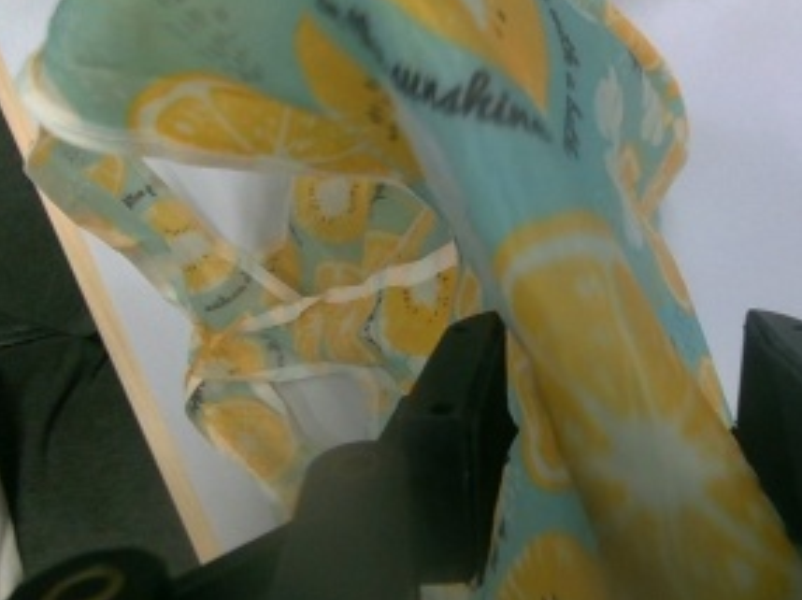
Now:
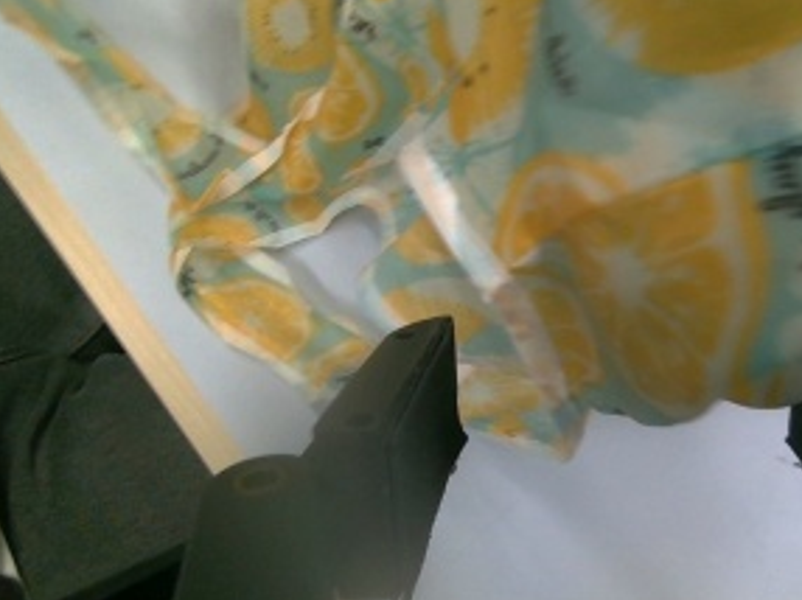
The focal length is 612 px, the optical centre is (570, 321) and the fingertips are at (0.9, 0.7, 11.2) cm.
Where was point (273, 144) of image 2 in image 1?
[293, 305]
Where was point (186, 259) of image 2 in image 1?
[199, 384]
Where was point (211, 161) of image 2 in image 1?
[237, 295]
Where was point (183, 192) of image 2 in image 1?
[206, 322]
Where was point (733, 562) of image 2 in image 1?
out of view
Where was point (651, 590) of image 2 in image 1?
out of view
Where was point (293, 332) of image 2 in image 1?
[279, 456]
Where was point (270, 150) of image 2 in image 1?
[290, 309]
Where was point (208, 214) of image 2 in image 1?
[227, 344]
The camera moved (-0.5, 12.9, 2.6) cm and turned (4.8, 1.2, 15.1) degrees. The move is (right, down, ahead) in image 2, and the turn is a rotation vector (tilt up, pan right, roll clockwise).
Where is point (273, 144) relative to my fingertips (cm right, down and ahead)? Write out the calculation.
In image 1: (293, 305)
Lens distortion: small
Corrected for the turn = (293, 305) rotated by (-4.8, -1.2, -15.1) degrees = (288, 431)
Disparity in y = 431 - 144 = 287 px
Pixels from centre = 431 - 321 = 110 px
Depth = (focal length * move down - pixels from centre * move ahead) / disparity = (612 * 12.9 - 110 * 2.6) / 287 = (7894.8 - 286) / 287 = 7608.8 / 287 = 26.5 cm
Right of the camera ≈ -13.0 cm
Down from the camera ≈ -7.8 cm
From the fingertips = (right, down, depth) - fingertips = (-13.0, -7.8, 26.5) - (0.9, 0.7, 11.2) = (-13.9, -8.5, 15.3) cm
Between the fingers? no
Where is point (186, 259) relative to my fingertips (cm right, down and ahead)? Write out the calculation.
In image 1: (199, 384)
Lens distortion: small
Corrected for the turn = (199, 384) rotated by (-4.8, -1.2, -15.1) degrees = (211, 537)
Disparity in y = 537 - 259 = 278 px
Pixels from centre = 537 - 321 = 216 px
Depth = (focal length * move down - pixels from centre * move ahead) / disparity = (612 * 12.9 - 216 * 2.6) / 278 = (7894.8 - 561.6) / 278 = 7333.2 / 278 = 26.4 cm
Right of the camera = (x - centre x) * depth / focal length = (186 - 570) * 26.4 / 612 = -16.6 cm
Down from the camera = (y - centre y) * depth / focal length = (259 - 321) * 26.4 / 612 = -2.7 cm
From the fingertips = (right, down, depth) - fingertips = (-16.6, -2.7, 26.4) - (0.9, 0.7, 11.2) = (-17.5, -3.4, 15.2) cm
Between the fingers? no
